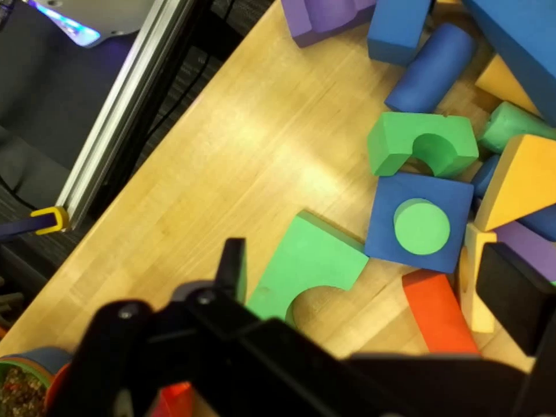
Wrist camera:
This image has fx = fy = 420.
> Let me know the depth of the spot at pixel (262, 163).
Roughly 16.4 in
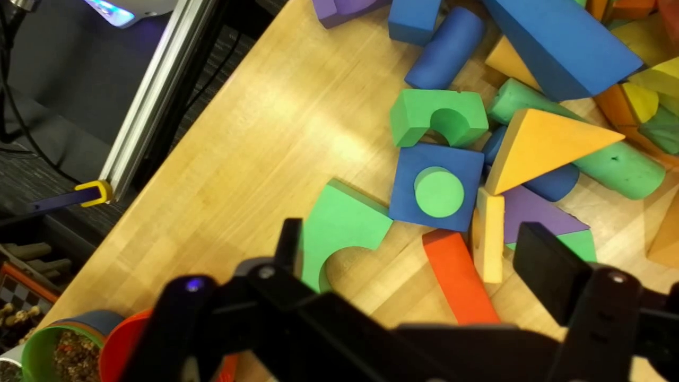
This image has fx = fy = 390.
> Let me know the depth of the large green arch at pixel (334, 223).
Roughly 15.1 in
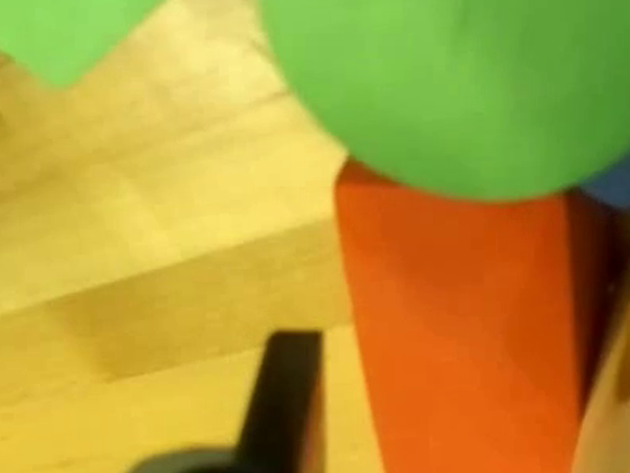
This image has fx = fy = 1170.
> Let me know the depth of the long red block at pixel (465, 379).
Roughly 7.6 in
